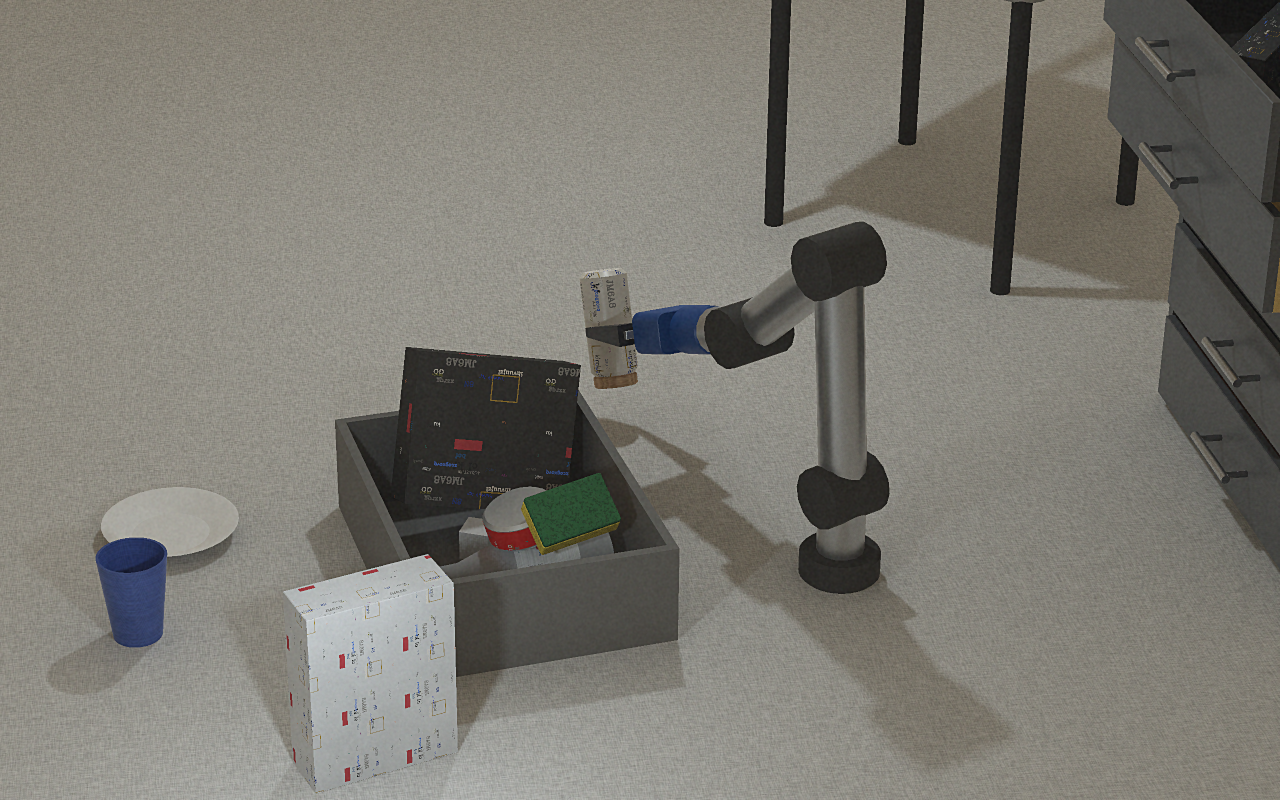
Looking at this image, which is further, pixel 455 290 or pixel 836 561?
pixel 455 290

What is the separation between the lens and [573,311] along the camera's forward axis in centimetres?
392.5

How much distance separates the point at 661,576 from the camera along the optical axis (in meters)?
3.15

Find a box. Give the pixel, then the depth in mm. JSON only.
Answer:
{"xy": [371, 672], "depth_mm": 2902}

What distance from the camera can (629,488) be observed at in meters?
3.26

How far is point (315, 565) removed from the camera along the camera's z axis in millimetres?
3331

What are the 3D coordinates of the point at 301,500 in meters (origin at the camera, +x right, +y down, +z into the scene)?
(-0.412, 0.122, 3.463)

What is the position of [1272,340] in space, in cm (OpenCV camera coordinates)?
(73.3, -6.9, 329.9)

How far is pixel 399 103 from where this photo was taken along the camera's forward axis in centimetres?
458.1

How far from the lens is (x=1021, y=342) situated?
3855mm

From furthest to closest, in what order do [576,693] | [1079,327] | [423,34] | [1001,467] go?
[423,34]
[1079,327]
[1001,467]
[576,693]

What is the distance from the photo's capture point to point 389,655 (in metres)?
2.90

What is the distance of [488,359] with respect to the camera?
3.34 meters

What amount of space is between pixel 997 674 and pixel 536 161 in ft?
4.96

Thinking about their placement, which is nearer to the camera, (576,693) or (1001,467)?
(576,693)

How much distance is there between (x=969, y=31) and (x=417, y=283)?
133.7 cm

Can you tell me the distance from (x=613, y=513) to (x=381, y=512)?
0.856 feet

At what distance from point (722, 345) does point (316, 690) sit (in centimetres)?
71.0
